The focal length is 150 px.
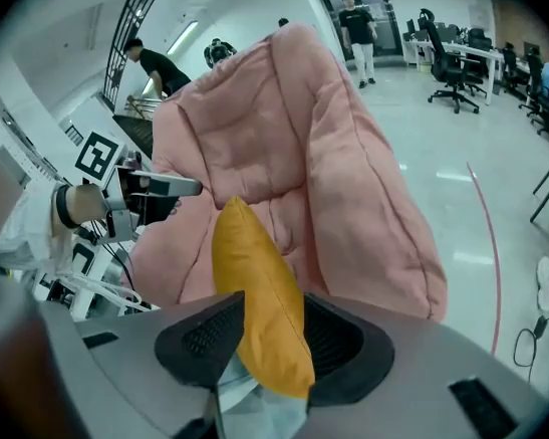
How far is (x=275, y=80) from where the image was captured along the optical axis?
35.5 centimetres

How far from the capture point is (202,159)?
0.523 metres

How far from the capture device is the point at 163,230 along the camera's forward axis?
368 mm

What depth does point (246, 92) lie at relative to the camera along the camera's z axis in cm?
38.9

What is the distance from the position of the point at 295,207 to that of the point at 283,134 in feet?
0.729

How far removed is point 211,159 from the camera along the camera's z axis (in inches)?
20.41

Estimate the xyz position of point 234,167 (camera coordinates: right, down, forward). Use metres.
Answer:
(-0.141, -0.184, 0.508)

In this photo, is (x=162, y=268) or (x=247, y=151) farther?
(x=247, y=151)

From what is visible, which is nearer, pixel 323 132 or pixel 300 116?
pixel 323 132

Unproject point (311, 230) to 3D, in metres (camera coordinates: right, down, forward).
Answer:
(0.082, 0.024, 0.330)

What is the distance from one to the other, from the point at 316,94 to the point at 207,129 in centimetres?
40.1

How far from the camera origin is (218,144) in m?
0.494

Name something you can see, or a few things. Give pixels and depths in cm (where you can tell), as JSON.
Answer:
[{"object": "armchair", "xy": [283, 139], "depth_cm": 41.7}, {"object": "cushion", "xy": [258, 289]}]

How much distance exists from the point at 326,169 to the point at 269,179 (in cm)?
27.2

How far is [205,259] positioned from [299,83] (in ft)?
1.743

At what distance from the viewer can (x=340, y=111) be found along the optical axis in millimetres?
226

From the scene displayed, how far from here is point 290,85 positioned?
31.7 cm

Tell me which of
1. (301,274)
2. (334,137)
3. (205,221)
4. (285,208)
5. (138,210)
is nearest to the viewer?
(138,210)
